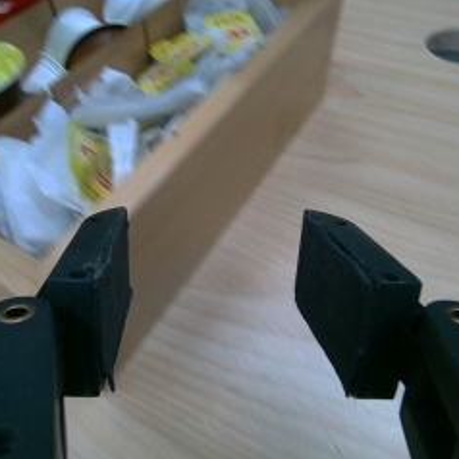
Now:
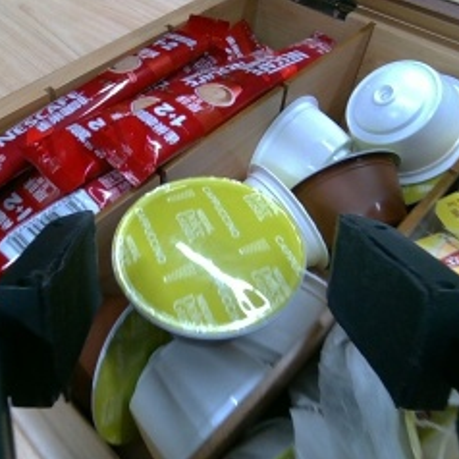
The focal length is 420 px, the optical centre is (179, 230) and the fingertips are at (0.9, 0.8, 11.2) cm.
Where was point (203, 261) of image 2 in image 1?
out of view
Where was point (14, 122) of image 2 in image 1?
out of view
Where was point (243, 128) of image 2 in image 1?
[19, 26]
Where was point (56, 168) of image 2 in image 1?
out of view
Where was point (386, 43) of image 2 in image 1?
out of view
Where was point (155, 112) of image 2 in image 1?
out of view
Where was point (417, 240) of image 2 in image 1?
[142, 73]
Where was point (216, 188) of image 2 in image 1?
out of view
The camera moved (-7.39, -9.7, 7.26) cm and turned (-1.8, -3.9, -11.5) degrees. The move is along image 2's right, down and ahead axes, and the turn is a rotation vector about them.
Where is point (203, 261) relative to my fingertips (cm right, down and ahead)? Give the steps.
In image 1: out of view, so can't triangulate
Estimated depth ≈ 11.1 cm
Right of the camera = (x − centre x) × depth / focal length = (203 − 179) × 11.1 / 420 = 0.6 cm
Down from the camera = (y − centre y) × depth / focal length = (261 − 230) × 11.1 / 420 = 0.8 cm
From the fingertips = (right, down, depth) − fingertips = (0.6, 0.8, 11.1) − (0.9, 0.8, 11.2) = (-0.3, 0.0, -0.1) cm
If I closed now, would that point be between the fingertips? yes
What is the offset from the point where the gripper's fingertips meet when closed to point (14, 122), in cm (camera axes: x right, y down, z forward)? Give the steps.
In image 1: out of view, so can't triangulate
Estimated depth ≈ 16.7 cm
Right of the camera = (x − centre x) × depth / focal length = (14 − 179) × 16.7 / 420 = -6.6 cm
Down from the camera = (y − centre y) × depth / focal length = (122 − 230) × 16.7 / 420 = -4.3 cm
From the fingertips = (right, down, depth) − fingertips = (-6.6, -4.3, 16.7) − (0.9, 0.8, 11.2) = (-7.5, -5.1, 5.5) cm
If I closed now, would that point be between the fingertips? no
